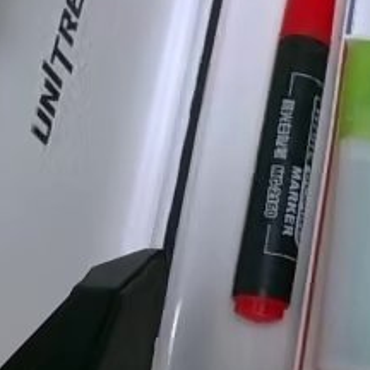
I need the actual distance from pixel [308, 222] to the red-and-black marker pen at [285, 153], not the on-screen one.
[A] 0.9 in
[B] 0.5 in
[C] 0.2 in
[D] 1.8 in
A
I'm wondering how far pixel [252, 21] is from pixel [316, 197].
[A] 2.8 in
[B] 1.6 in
A
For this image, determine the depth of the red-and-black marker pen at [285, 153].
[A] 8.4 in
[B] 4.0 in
A
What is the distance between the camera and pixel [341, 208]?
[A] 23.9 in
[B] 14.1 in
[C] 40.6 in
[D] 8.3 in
D
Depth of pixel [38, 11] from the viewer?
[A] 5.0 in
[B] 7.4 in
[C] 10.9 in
B
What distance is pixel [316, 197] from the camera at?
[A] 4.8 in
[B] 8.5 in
B
